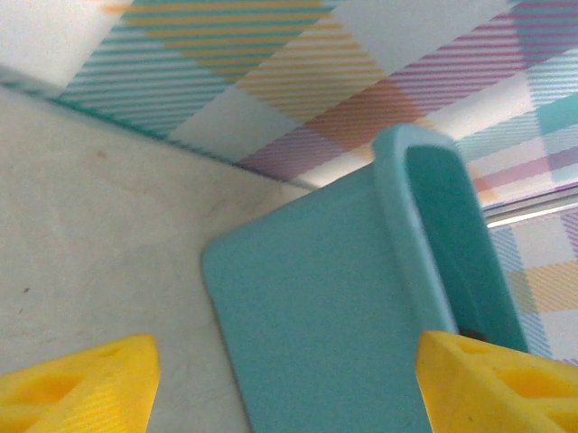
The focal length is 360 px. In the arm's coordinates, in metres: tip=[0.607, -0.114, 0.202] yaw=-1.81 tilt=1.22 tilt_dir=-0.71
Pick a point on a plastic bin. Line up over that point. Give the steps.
Plastic bin: at (328, 288)
Where the gripper would land: (36, 390)
Gap right in the picture ≈ 0.099 m
Gap up in the picture ≈ 0.055 m
Picture right, in the arm's axes = (cos(yaw), sin(yaw)) = (cos(-1.81), sin(-1.81)) = (-0.237, -0.972)
Picture up, in the arm's axes = (-sin(yaw), cos(yaw)) = (0.972, -0.237)
Move = gap right × picture right + gap up × picture up = 0.099 × (-0.237, -0.972) + 0.055 × (0.972, -0.237) = (0.030, -0.109) m
New position = tip + move = (0.607, -0.114) + (0.030, -0.109) = (0.637, -0.223) m
Distance to move = √(0.030² + (-0.109)²) = 0.113 m
Lined up before moving (within 0.02 m)? 0.113 ≥ 0.02, so no
